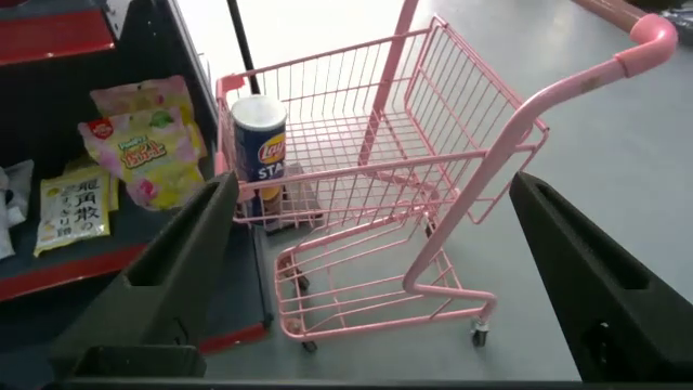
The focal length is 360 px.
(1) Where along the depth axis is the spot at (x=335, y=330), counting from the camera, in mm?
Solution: I'd say 941 millimeters.
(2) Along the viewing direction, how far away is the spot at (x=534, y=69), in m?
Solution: Roughly 2.047 meters from the viewpoint.
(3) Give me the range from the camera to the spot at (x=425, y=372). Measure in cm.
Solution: The camera is 99.2 centimeters from the spot at (x=425, y=372).
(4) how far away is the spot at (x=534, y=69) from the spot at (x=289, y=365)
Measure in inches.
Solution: It's about 80.2 inches.
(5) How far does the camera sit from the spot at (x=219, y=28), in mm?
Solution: The camera is 2048 millimeters from the spot at (x=219, y=28).
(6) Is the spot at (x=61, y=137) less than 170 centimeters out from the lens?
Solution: yes
